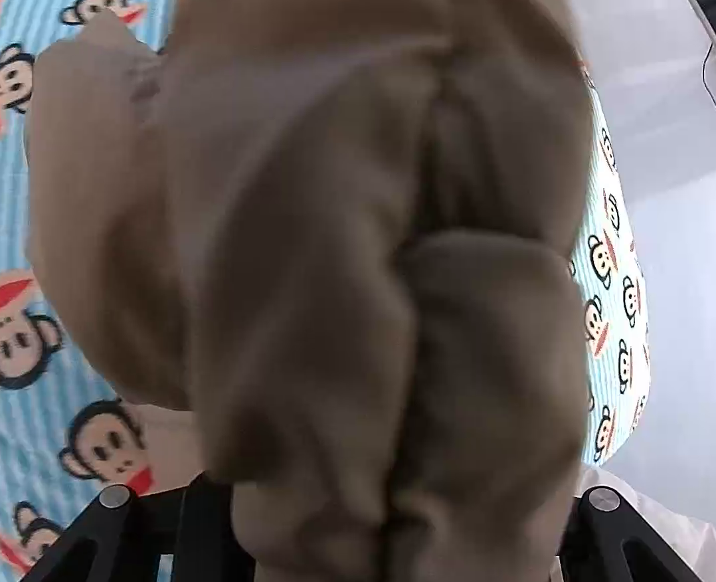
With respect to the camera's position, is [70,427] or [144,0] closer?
[70,427]

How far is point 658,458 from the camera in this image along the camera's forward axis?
3.326 ft

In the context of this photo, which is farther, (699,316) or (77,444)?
(699,316)

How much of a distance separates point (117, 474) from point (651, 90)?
1618mm

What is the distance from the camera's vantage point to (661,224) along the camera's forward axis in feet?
3.352

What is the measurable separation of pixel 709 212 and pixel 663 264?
0.798 feet

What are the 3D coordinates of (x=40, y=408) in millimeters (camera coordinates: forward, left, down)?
(198, 204, 76)

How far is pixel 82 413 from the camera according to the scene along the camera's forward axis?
0.697ft

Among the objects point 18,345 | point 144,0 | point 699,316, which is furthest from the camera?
point 699,316

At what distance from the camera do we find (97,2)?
23.7 centimetres

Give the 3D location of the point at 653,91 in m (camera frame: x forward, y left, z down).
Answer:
(1.008, -1.007, -0.679)

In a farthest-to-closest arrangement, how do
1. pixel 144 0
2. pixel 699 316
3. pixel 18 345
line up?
pixel 699 316, pixel 144 0, pixel 18 345

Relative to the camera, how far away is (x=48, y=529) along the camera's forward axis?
0.178m

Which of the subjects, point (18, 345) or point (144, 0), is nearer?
point (18, 345)

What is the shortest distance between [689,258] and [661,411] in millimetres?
499

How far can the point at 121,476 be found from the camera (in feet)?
0.708

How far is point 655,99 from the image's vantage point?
3.303 feet

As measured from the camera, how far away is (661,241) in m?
1.023

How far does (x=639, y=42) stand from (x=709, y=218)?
0.682 m

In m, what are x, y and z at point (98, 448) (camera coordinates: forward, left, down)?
(0.212, 0.167, 0.102)

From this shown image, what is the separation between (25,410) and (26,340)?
46 millimetres

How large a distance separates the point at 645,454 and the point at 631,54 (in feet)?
4.571

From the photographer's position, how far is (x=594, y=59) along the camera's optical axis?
1.129m
